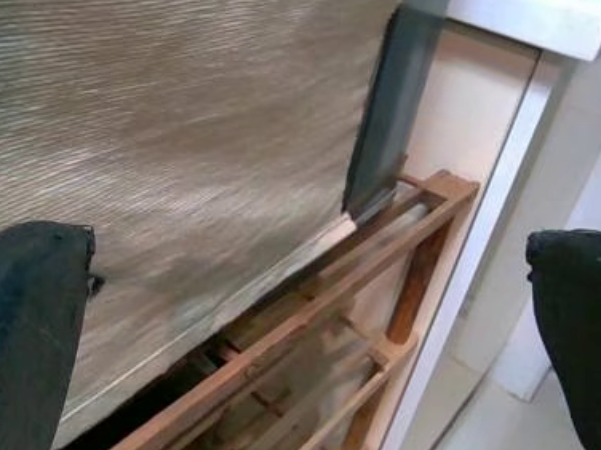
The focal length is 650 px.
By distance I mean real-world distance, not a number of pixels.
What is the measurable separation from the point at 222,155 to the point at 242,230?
4.9 centimetres

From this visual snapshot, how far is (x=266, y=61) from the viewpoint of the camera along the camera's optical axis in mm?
247

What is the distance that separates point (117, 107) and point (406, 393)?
1.916 ft

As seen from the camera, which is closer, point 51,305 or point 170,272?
point 51,305

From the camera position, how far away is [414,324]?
0.653m

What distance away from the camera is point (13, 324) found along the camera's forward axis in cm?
6.8

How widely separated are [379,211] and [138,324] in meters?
0.255

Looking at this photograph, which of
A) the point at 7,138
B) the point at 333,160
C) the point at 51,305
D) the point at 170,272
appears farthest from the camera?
the point at 333,160

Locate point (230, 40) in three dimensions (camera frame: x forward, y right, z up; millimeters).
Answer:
(223, -25, 66)

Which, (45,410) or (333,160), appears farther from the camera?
(333,160)

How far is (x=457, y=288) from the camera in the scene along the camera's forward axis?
0.623m

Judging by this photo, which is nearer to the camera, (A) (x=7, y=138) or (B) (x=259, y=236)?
(A) (x=7, y=138)

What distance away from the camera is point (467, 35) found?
0.509 metres

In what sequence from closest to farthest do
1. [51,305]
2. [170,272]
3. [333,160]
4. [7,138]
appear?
[51,305] < [7,138] < [170,272] < [333,160]

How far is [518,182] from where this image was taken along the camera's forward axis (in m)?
0.564

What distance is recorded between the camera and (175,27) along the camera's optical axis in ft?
0.648

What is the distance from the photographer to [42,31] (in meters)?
0.161

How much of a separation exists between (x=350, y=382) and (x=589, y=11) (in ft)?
1.317

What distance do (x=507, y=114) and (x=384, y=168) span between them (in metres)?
0.156

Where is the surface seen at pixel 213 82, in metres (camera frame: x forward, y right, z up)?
(0.227, -0.032, 0.052)

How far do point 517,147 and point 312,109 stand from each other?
28.9 cm

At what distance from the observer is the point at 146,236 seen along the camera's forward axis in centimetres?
23.6

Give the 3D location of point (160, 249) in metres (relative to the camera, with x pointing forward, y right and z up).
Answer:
(0.247, -0.054, -0.009)
